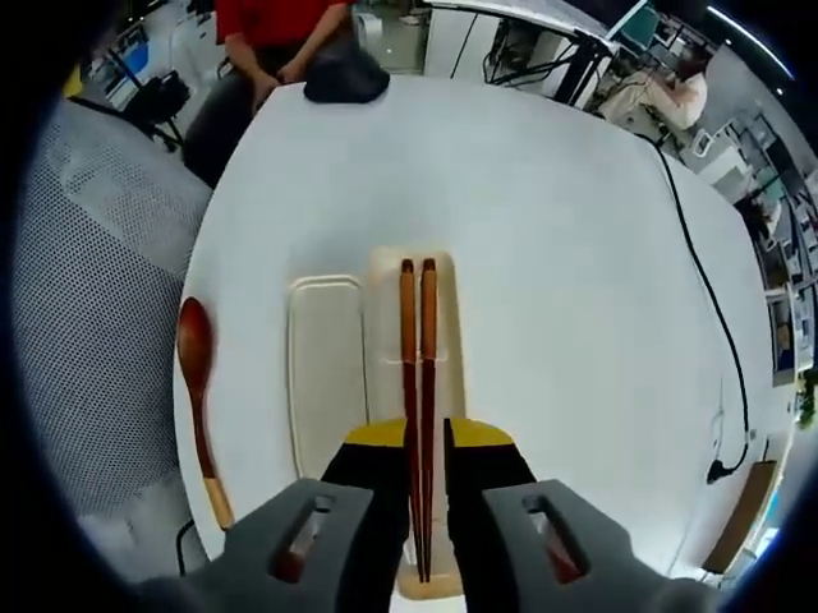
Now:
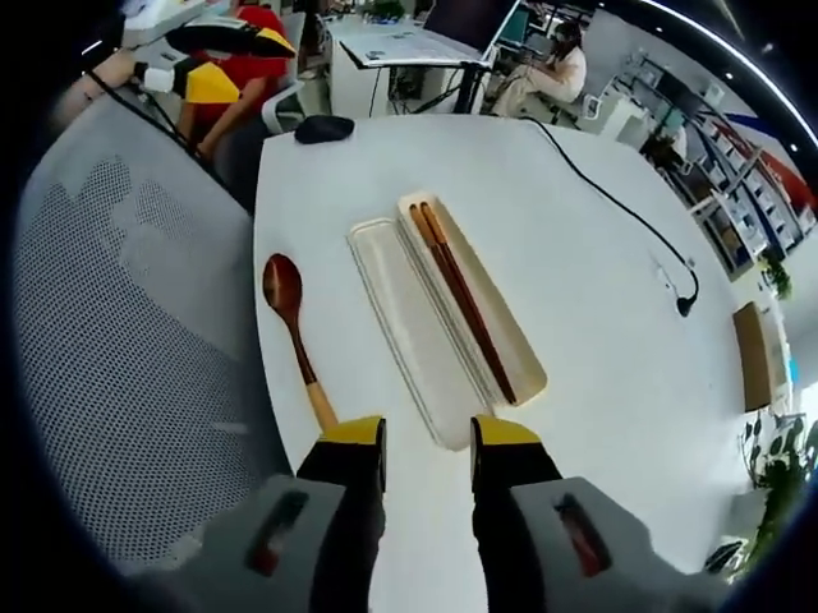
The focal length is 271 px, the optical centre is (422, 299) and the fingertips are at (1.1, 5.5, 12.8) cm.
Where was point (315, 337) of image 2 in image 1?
[220, 426]
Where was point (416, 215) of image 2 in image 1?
[407, 284]
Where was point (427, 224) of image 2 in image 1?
[420, 309]
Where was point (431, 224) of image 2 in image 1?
[425, 312]
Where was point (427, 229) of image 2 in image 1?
[415, 320]
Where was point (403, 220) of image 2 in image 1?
[374, 289]
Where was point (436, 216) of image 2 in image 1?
[439, 298]
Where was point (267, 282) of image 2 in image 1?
[180, 331]
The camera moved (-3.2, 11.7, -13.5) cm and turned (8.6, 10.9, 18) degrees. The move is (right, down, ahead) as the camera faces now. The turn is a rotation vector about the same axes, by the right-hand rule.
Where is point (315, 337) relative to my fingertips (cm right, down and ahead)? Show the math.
In image 1: (220, 426)
Lens distortion: too large to triangulate
Depth ≈ 22.5 cm
Right of the camera ≈ -9.5 cm
Down from the camera ≈ 3.4 cm
From the fingertips = (right, down, depth) − fingertips = (-9.5, 3.4, 22.5) − (1.1, 5.5, 12.8) = (-10.6, -2.1, 9.7) cm
If I closed now, would that point be between the fingertips? no
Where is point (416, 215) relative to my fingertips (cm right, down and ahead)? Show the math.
In image 1: (407, 284)
Lens distortion: small
Without the rotation = (407, 284) rotated by (-8.6, -10.9, -18) degrees = (357, 338)
Parallax in y = 338 − 215 = 123 px
Pixels from centre = 338 − 299 = 39 px
Depth = (focal length × move down − pixels from centre × move ahead) ÷ parallax = (271 × 11.7 − 39 × (-13.5)) ÷ 123 = (3170.7 − (-526.5)) ÷ 123 = 3697.2 ÷ 123 = 30.1 cm
Right of the camera ≈ -0.7 cm
Down from the camera ≈ -9.7 cm
From the fingertips = (right, down, depth) − fingertips = (-0.7, -9.7, 30.1) − (1.1, 5.5, 12.8) = (-1.8, -15.2, 17.3) cm
If I closed now, would that point be between the fingertips? no
